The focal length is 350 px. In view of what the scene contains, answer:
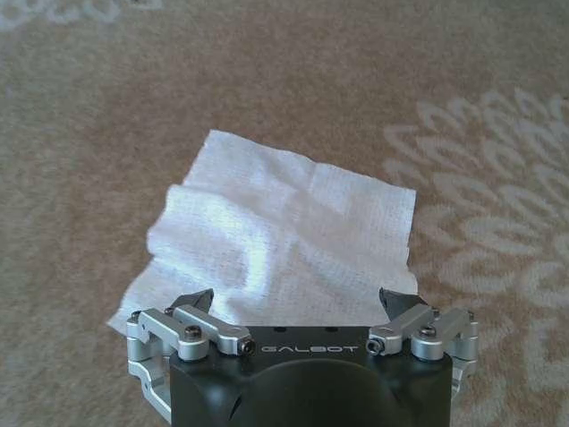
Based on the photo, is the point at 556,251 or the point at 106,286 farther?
the point at 556,251

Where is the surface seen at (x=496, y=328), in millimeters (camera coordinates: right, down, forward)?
(143, 77, 235)

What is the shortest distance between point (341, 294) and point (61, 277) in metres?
0.185

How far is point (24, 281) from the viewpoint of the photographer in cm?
22.4

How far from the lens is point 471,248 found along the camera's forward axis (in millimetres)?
264

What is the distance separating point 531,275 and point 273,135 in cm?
22.8

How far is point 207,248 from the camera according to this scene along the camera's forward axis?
235 millimetres

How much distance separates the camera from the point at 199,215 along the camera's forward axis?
0.247 meters

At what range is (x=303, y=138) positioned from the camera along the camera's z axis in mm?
306

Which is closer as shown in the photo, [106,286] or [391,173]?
[106,286]

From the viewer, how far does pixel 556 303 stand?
0.811ft

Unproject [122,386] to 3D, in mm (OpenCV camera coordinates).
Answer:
(-94, 100, 199)

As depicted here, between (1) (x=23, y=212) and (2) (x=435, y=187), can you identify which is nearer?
(1) (x=23, y=212)

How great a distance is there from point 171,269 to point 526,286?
9.87 inches

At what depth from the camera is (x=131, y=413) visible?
19.3cm

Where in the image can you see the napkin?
(275, 247)

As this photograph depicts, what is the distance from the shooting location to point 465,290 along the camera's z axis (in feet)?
0.810

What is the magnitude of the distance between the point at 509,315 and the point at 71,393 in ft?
0.927
